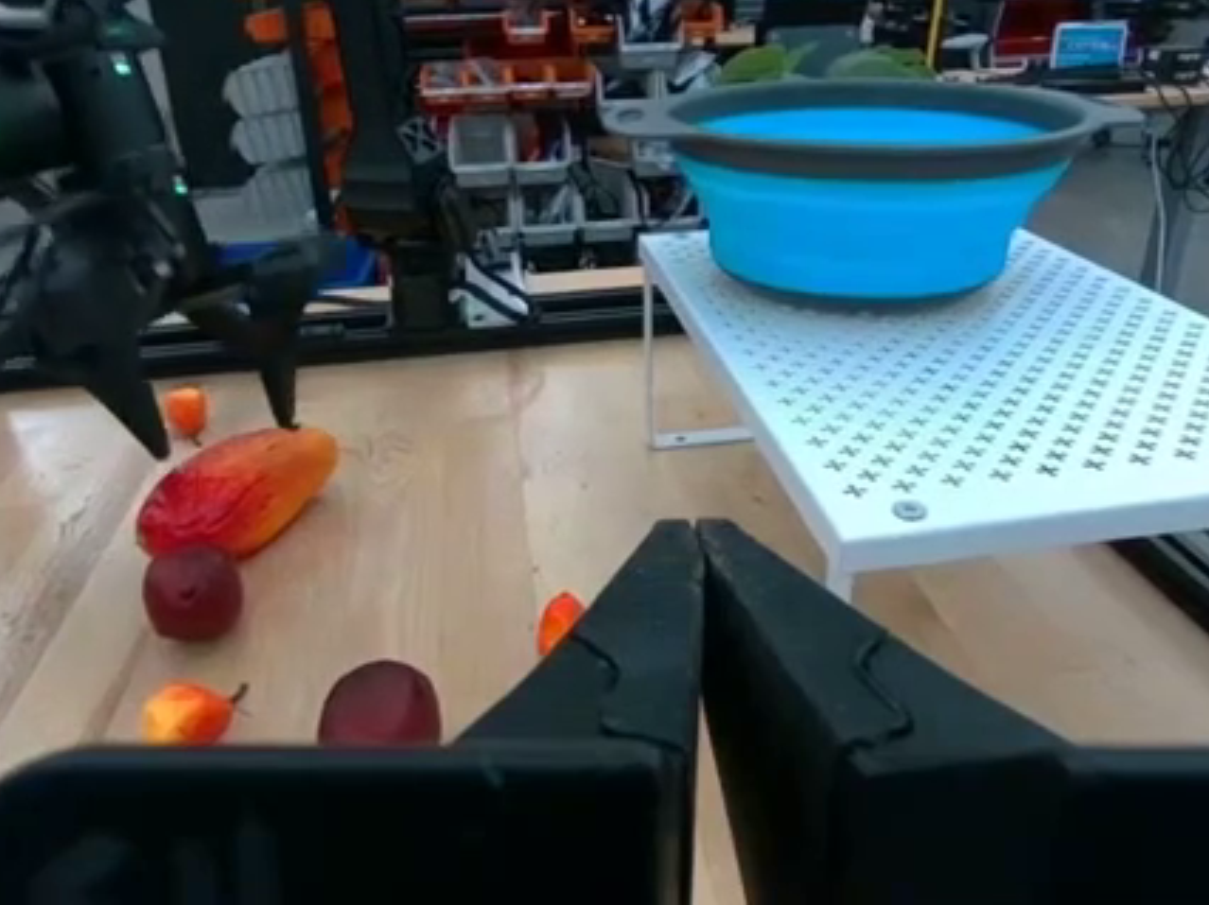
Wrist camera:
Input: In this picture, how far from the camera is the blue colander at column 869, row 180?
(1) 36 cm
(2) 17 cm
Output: (1)
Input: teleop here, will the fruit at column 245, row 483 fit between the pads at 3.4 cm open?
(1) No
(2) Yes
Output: (1)
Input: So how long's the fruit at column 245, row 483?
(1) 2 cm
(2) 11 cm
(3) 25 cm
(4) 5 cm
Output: (2)
